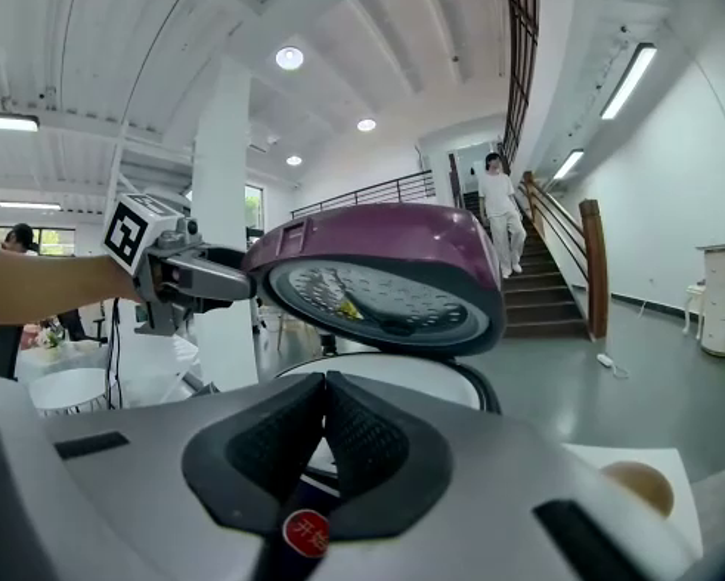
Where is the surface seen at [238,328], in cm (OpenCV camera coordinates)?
(-67.5, 22.6, 111.3)

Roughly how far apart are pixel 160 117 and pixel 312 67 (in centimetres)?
447.8

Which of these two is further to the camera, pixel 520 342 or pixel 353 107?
pixel 353 107

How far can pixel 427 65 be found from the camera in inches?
172.23

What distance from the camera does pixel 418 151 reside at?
20.563ft

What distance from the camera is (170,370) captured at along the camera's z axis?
3.185ft

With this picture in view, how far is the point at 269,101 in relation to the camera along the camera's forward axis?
4479mm

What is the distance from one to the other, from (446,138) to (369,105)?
2625 mm

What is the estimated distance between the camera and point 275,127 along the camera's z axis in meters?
5.631

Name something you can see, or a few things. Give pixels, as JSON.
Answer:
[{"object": "small red round button", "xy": [304, 531]}]

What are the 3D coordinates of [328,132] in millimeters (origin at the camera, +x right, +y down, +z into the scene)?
(-1059, -5514, 6590)

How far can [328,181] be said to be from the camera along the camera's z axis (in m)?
7.440

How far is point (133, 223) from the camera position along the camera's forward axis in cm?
14.3

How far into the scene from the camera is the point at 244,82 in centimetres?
100.3

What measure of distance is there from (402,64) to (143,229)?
7.393 m

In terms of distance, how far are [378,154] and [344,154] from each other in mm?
1301

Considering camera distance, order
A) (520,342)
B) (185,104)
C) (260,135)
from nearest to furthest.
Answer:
(185,104) → (520,342) → (260,135)

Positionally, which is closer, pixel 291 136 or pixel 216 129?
pixel 216 129
